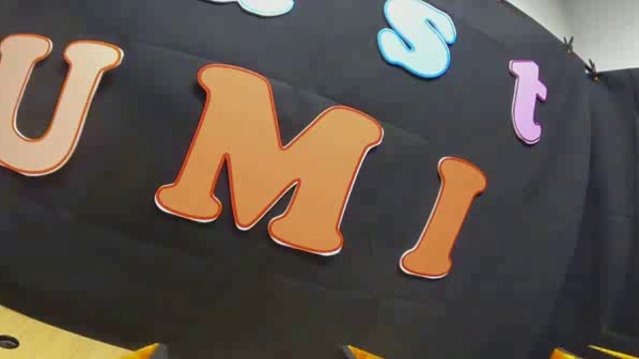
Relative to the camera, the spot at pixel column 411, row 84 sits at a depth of 27.8 inches.
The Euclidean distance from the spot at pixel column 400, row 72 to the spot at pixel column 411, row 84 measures 1.6 inches.
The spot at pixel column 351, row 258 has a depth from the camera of 27.6 inches.
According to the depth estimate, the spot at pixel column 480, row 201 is 31.1 inches from the camera.
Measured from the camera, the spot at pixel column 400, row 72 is 27.5 inches away.
